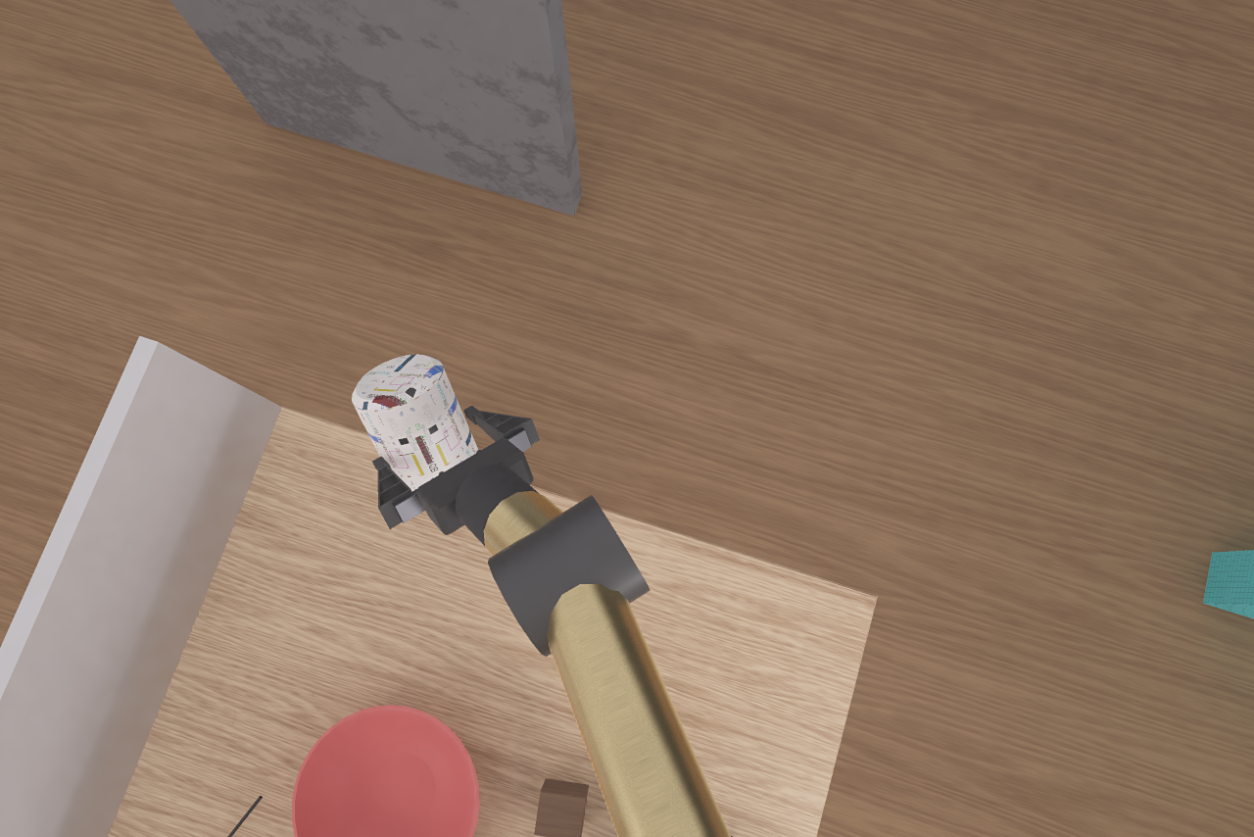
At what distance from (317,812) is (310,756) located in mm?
67

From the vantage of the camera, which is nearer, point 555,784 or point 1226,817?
point 555,784

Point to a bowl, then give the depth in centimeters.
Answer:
(386, 779), 90.3 centimeters

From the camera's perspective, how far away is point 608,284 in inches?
78.50

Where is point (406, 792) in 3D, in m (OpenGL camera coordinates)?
(-0.234, -0.396, -0.900)

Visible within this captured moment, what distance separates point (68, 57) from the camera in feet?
6.91

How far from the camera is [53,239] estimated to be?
79.21 inches

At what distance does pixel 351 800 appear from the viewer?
2.941 ft

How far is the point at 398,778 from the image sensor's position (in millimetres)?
903

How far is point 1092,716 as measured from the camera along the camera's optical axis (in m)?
1.81

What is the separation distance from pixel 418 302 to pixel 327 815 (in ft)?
4.30

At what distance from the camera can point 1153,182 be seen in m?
2.05

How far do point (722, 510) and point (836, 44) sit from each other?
1.20 metres

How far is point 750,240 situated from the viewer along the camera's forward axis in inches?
79.38

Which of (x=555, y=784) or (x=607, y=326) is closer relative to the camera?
(x=555, y=784)

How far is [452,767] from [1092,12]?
2.30 m

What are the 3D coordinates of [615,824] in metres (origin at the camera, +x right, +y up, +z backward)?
(-0.006, -0.218, -0.456)

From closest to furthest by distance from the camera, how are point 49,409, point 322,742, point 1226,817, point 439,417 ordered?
1. point 439,417
2. point 322,742
3. point 1226,817
4. point 49,409
